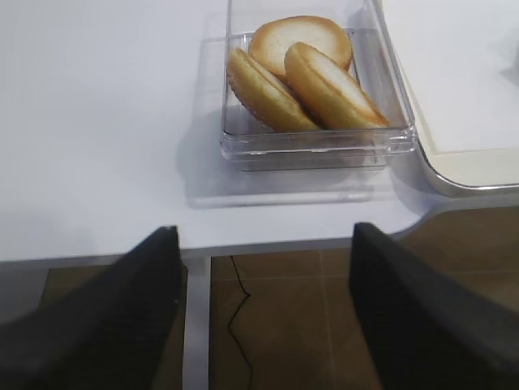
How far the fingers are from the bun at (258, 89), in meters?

0.163

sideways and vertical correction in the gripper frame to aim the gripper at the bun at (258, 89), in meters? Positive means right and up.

(-0.001, 0.028)

